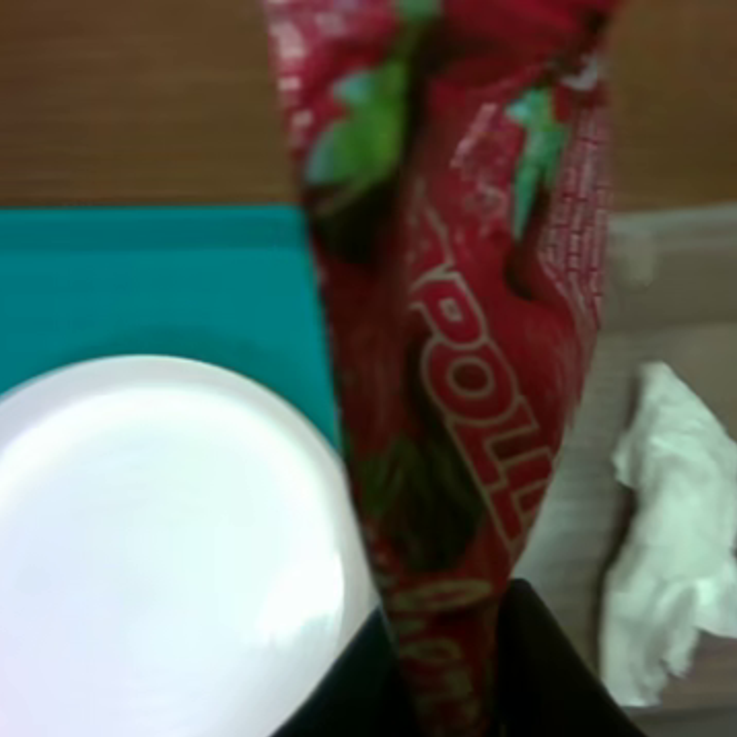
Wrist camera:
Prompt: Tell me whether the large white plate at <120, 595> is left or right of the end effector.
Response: Aligning the TCP with the large white plate at <120, 595> requires a shift to the left.

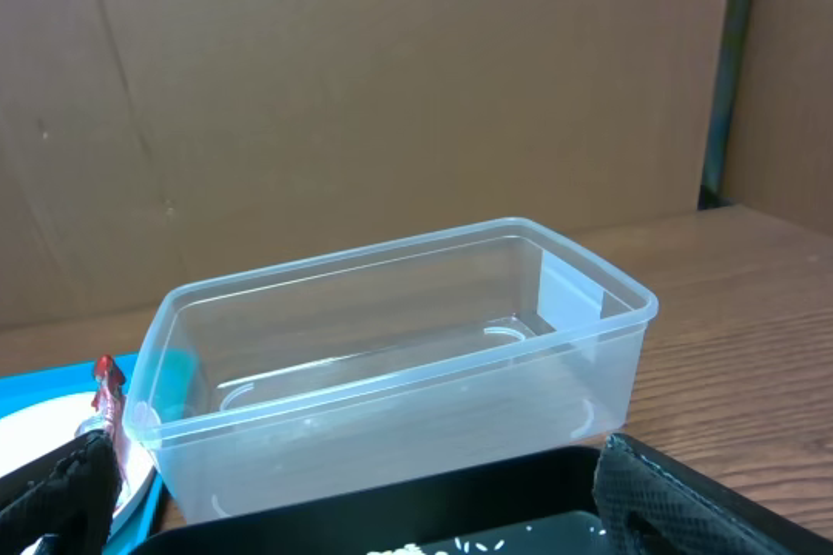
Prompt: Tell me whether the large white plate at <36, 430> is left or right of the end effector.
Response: Aligning the TCP with the large white plate at <36, 430> requires a shift to the left.

